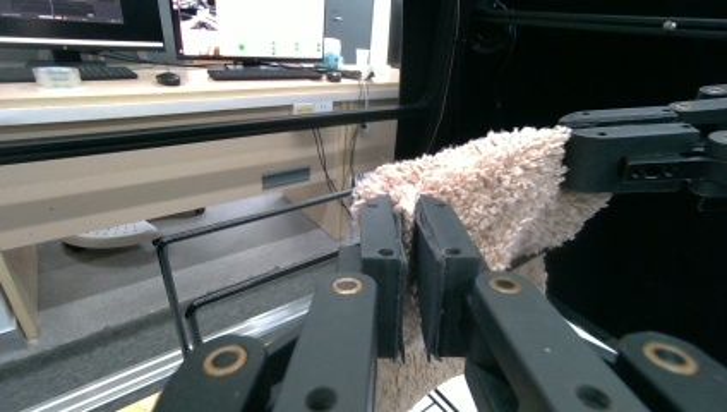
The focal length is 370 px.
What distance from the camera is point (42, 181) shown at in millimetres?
1049

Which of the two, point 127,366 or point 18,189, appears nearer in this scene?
point 18,189

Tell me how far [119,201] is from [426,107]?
3.563 feet

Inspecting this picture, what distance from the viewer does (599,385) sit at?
0.044 meters

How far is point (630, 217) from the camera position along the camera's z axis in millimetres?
1078

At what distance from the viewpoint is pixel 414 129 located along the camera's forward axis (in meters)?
1.425

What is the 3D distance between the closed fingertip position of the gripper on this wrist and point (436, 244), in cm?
3.3

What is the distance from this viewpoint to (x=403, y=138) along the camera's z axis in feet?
4.700

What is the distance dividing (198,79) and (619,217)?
4.779 feet

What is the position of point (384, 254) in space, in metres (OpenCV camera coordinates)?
(0.004, 0.010, 0.080)

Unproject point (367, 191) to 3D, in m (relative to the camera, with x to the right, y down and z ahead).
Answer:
(0.001, -0.004, 0.103)

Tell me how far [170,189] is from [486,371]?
1391 mm

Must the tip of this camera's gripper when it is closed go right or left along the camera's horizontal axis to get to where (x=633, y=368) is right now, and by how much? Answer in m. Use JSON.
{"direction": "right", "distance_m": 0.029}

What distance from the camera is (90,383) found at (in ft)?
3.482

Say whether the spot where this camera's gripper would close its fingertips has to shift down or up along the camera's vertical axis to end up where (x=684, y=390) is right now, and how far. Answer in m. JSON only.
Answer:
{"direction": "down", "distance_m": 0.017}

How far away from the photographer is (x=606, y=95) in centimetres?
106.8

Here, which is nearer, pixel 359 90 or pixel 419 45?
pixel 419 45

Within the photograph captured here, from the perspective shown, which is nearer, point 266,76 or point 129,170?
point 129,170

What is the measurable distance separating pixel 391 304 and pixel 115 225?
140.2cm

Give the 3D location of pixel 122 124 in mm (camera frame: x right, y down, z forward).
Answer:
(-693, -235, 1060)

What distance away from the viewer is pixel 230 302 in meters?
1.402

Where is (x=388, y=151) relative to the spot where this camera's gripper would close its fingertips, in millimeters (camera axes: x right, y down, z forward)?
(107, -269, 1679)

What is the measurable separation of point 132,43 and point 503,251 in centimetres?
163.3

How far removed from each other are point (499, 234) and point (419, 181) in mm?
42

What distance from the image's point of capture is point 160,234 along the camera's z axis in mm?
1683

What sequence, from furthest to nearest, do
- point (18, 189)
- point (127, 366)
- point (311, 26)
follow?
point (311, 26), point (127, 366), point (18, 189)

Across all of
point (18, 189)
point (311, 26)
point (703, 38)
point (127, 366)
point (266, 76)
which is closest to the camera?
point (703, 38)
